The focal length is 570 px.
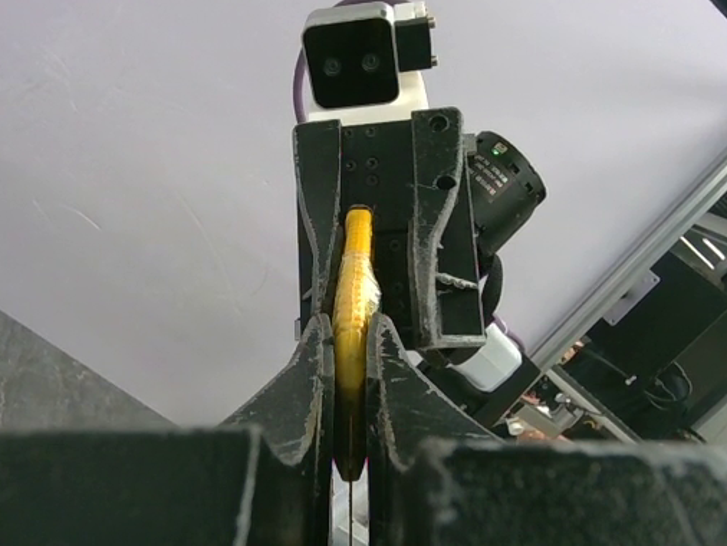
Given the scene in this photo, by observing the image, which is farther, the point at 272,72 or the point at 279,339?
the point at 279,339

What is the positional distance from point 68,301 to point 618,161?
32.68 inches

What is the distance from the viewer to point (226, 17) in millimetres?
721

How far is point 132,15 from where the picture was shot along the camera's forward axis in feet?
2.342

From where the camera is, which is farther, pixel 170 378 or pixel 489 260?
pixel 170 378

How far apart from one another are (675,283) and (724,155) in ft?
0.761

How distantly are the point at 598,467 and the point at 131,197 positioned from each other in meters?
0.833

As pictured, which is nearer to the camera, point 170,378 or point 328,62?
point 328,62

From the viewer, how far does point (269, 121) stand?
765mm

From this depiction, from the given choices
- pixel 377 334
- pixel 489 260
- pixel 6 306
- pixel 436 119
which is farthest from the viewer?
pixel 6 306

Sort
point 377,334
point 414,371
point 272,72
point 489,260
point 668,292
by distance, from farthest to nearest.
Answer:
point 668,292 → point 272,72 → point 489,260 → point 377,334 → point 414,371

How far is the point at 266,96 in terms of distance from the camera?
0.755 metres

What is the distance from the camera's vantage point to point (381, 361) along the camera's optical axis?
0.360 ft

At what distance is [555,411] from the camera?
1.068 m

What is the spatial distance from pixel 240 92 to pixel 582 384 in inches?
30.58

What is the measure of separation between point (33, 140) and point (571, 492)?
34.57 inches

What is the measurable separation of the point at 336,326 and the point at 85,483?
0.113 m

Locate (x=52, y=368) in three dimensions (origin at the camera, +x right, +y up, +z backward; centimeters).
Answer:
(-42.2, -13.0, -76.1)

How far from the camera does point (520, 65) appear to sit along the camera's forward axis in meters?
0.759

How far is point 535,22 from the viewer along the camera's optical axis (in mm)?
742

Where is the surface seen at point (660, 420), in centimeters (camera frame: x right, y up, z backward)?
(52.8, -26.2, -100.5)

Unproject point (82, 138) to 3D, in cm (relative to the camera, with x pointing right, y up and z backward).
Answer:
(-38.3, 18.3, -75.7)

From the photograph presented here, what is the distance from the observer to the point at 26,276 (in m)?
0.807
